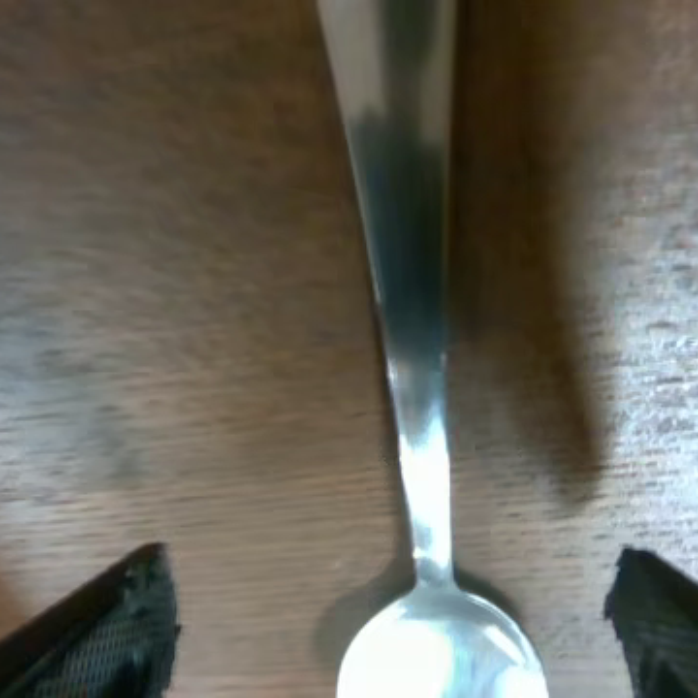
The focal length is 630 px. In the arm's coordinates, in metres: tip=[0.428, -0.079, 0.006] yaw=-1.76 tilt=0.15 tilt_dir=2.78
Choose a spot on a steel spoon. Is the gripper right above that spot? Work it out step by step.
Steel spoon: at (443, 648)
Spot straight below the gripper: (393, 509)
Gap right in the image ≈ 0.009 m
Gap up in the image ≈ -0.027 m
Image right, in the arm's axes = (cos(yaw), sin(yaw)) = (cos(-1.76), sin(-1.76)) = (-0.188, -0.982)
Image up, in the arm's axes = (-sin(yaw), cos(yaw)) = (0.982, -0.188)
Move = gap right × image right + gap up × image up = 0.009 × (-0.188, -0.982) + (-0.027) × (0.982, -0.188) = (-0.028, -0.004) m
New position = tip + move = (0.428, -0.079) + (-0.028, -0.004) = (0.400, -0.083) m
Distance to move = √((-0.028)² + (-0.004)²) = 0.028 m
Lined up (within 0.02 m)? 0.028 ≥ 0.02, so no
